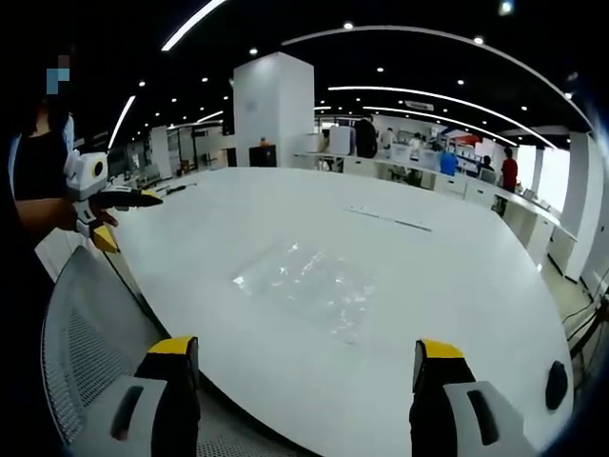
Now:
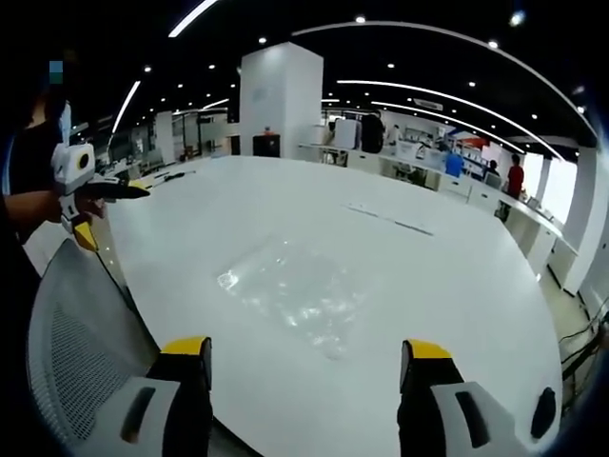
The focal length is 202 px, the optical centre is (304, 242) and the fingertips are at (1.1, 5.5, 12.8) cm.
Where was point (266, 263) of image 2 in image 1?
[277, 264]
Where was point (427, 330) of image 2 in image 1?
[434, 320]
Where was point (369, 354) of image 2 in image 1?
[382, 341]
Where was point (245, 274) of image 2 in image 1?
[258, 275]
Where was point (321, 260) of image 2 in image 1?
[328, 259]
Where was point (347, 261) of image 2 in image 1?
[353, 258]
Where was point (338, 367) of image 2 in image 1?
[353, 353]
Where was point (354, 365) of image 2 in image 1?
[369, 350]
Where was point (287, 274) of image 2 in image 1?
[298, 273]
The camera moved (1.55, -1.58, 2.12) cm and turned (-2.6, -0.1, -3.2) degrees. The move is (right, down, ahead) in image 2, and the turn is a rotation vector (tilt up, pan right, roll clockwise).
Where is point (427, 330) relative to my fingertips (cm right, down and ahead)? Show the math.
In image 1: (434, 320)
Lens distortion: too large to triangulate
Estimated depth ~ 23.4 cm
Right of the camera ~ 17.8 cm
Down from the camera ~ 12.8 cm
From the fingertips = (right, down, depth) - fingertips = (17.8, 12.8, 23.4) - (1.1, 5.5, 12.8) = (16.7, 7.3, 10.6) cm
Is that point where the fingertips would close? no
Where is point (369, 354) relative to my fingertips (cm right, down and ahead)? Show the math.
In image 1: (382, 341)
Lens distortion: too large to triangulate
Estimated depth ~ 21.1 cm
Right of the camera ~ 7.9 cm
Down from the camera ~ 13.7 cm
From the fingertips = (right, down, depth) - fingertips = (7.9, 13.7, 21.1) - (1.1, 5.5, 12.8) = (6.8, 8.2, 8.3) cm
Is that point where the fingertips would close? no
